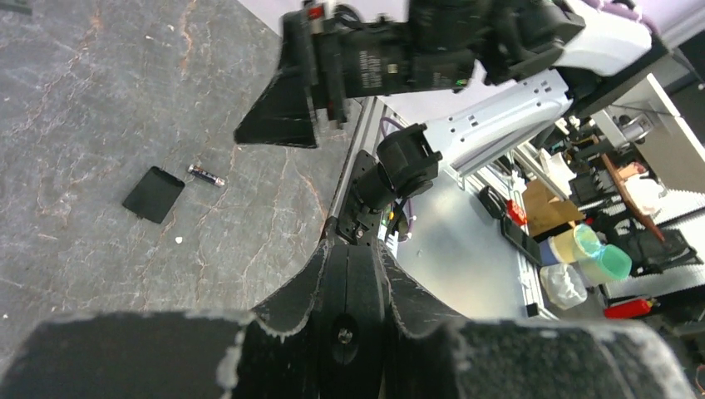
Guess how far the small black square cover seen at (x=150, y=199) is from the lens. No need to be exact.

36 centimetres

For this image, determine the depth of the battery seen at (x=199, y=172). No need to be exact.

41 centimetres

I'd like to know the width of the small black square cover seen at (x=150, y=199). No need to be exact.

4 centimetres

